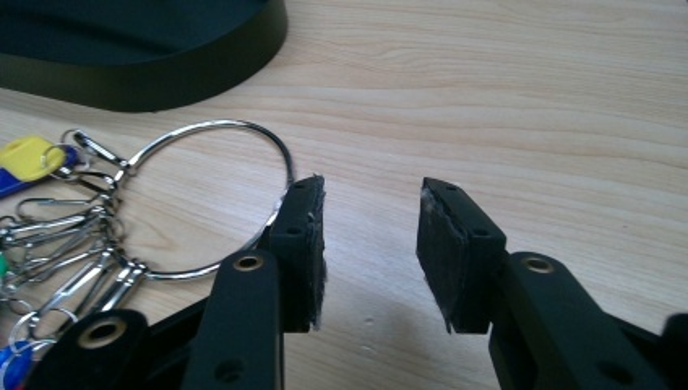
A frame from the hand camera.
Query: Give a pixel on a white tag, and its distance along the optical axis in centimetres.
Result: This photo doesn't show any white tag.
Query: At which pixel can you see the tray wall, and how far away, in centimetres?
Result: [163, 82], 17.9 centimeters
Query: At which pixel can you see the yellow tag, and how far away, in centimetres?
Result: [28, 156], 17.0 centimeters
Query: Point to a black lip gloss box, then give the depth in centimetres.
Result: I can't spot any black lip gloss box.
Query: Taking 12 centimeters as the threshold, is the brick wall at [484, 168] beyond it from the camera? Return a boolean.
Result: I don't see any brick wall in this image.
